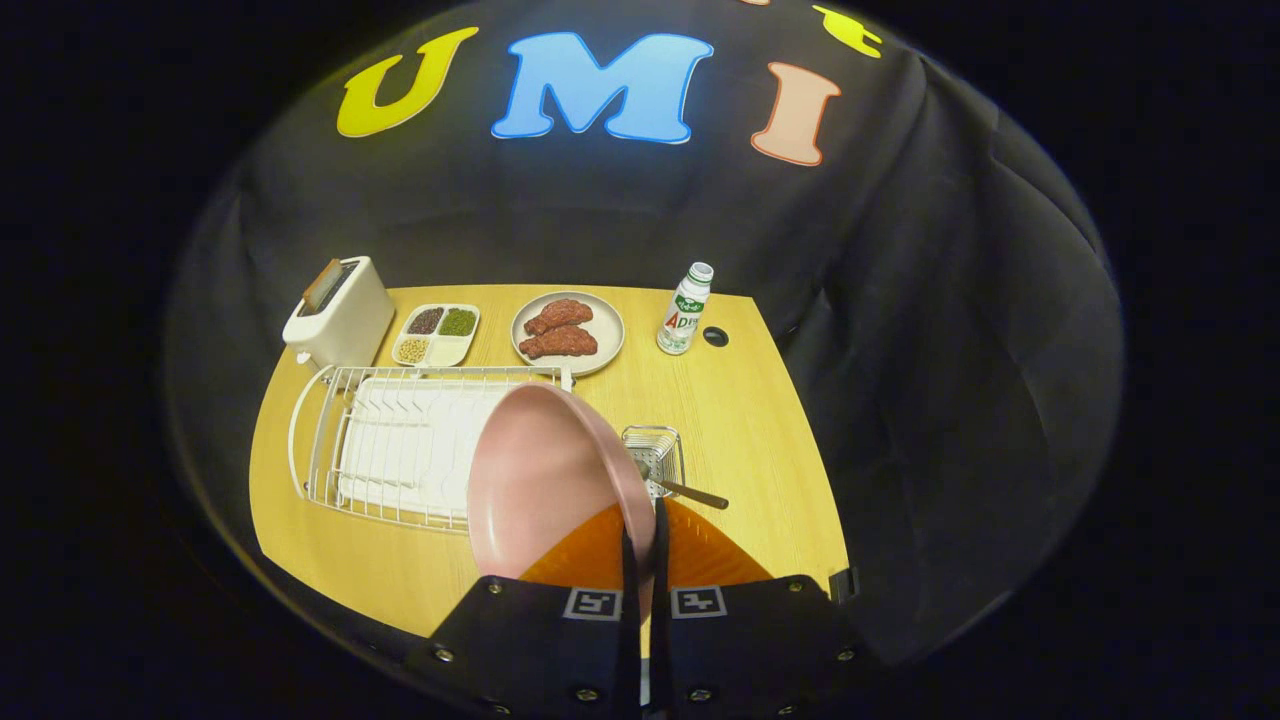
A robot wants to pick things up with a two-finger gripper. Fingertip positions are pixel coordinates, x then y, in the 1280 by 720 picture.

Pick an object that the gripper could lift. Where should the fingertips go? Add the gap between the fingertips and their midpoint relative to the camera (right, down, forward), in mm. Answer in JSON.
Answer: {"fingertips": [[676, 278], [715, 291]], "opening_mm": 61, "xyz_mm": [69, -147, 458]}

